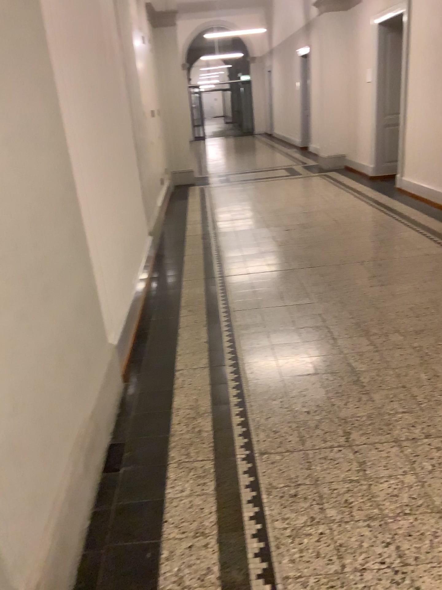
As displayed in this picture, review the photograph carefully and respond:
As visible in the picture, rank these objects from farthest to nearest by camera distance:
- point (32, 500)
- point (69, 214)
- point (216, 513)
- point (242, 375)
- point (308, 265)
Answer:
1. point (308, 265)
2. point (242, 375)
3. point (69, 214)
4. point (216, 513)
5. point (32, 500)

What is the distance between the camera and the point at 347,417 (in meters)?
2.33

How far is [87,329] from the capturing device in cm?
223

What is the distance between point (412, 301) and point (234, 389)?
62.6 inches

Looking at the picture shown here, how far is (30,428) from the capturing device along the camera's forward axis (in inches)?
57.5

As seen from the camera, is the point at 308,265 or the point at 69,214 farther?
the point at 308,265

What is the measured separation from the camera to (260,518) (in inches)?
71.1

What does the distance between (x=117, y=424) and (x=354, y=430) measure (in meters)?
1.12

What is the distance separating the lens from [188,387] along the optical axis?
8.84 feet

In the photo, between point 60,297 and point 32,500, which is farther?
point 60,297

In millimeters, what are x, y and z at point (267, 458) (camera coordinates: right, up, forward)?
(202, -731, 2109)

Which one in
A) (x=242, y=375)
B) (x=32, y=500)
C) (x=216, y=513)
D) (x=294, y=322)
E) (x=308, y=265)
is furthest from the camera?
(x=308, y=265)

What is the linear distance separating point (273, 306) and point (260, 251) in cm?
135

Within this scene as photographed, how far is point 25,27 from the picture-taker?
69.1 inches

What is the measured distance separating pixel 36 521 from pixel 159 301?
102 inches

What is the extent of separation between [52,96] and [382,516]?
6.66 feet

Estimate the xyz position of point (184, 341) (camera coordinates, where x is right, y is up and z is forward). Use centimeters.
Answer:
(-24, -35, 323)

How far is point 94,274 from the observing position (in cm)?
245

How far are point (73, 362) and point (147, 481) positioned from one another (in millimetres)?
584

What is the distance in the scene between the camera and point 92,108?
279 centimetres

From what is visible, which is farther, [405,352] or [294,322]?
[294,322]

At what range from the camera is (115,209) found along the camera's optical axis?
3.33 m

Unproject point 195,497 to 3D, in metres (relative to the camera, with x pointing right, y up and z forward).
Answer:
(-0.10, -0.82, 1.93)
